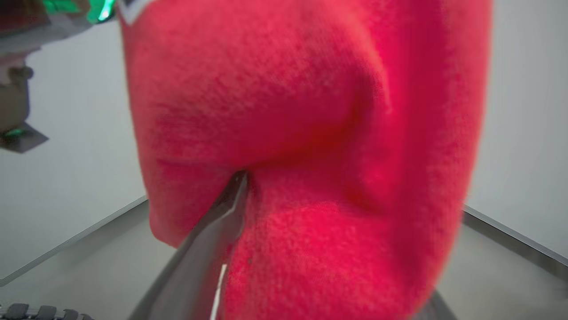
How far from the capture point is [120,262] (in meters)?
0.483

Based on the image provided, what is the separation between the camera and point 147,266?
1.591 feet

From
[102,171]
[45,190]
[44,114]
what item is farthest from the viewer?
[102,171]

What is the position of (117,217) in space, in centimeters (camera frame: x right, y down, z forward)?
(-44.6, 15.4, 57.3)

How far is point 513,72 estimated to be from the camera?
36.7 centimetres

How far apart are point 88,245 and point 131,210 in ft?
0.386

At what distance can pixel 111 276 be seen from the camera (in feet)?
1.506

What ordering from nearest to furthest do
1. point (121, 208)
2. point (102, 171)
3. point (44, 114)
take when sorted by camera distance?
point (44, 114) < point (102, 171) < point (121, 208)

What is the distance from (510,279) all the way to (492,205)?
0.624ft

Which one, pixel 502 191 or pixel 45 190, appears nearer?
pixel 45 190

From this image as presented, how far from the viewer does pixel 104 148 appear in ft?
1.420

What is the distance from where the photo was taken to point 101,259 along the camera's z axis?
48.4 cm

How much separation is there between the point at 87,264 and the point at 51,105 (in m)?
0.364

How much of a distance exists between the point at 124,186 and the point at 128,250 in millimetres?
155

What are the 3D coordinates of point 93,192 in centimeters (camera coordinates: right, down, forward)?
(-40.8, 7.0, 45.5)

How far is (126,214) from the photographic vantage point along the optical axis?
0.581 meters

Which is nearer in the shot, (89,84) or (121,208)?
(89,84)

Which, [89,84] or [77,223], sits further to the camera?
[77,223]

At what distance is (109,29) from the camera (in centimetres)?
35.7

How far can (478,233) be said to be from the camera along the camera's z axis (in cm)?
58.7

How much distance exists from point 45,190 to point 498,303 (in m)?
0.964

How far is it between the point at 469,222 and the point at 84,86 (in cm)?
93.7

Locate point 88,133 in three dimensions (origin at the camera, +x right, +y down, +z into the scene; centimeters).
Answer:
(-36.9, -5.0, 40.0)
